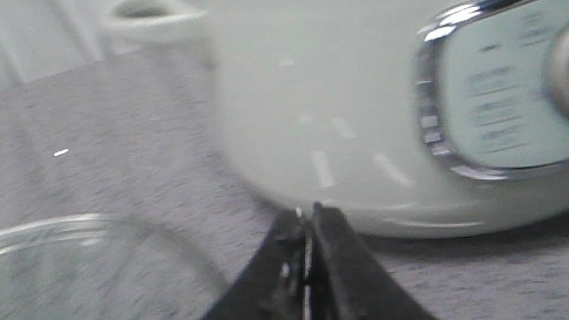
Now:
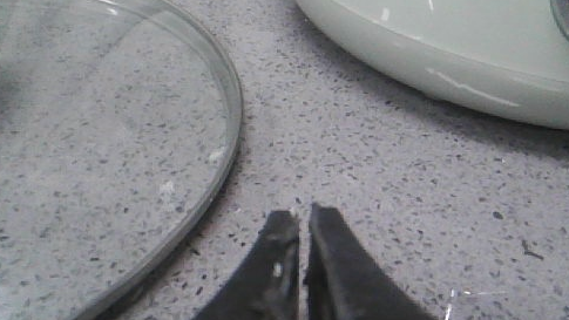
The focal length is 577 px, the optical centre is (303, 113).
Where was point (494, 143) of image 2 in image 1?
[450, 260]
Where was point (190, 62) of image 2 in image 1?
[180, 272]
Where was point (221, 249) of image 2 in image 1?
out of view
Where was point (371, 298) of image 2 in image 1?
on the gripper
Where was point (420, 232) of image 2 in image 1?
out of view
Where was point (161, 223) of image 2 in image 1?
out of view
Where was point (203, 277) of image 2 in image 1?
out of view
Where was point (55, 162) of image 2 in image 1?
out of view
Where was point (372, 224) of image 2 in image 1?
out of view
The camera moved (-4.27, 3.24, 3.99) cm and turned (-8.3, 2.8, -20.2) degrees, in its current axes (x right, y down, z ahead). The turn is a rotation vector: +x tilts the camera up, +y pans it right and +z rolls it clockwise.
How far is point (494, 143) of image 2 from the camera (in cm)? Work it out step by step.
Same point in image 1: (450, 260)
Lens distortion: small
Corrected for the turn = (450, 260) rotated by (8.3, -2.8, 20.2) degrees = (374, 209)
Shift in x = 374 - 494 = -120 px
Pixels from centre = 374 - 303 = 71 px
Depth = (focal length * move right - pixels from centre * move ahead) / shift = (577 * (-4.27) - 71 * 3.99) / (-120) = (-2463.79 - 283.29) / (-120) = -2747.08 / (-120) = 22.9 cm
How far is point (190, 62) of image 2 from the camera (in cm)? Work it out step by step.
Same point in image 1: (180, 272)
Lens distortion: small
Corrected for the turn = (180, 272) rotated by (8.3, -2.8, 20.2) degrees = (121, 132)
Shift in y = 132 - 62 = 70 px
Pixels from centre = 132 - 113 = 19 px
Depth = (focal length * move down - pixels from centre * move ahead) / shift = (577 * 3.24 - 19 * 3.99) / 70 = (1869.48 - 75.81) / 70 = 1793.67 / 70 = 25.6 cm
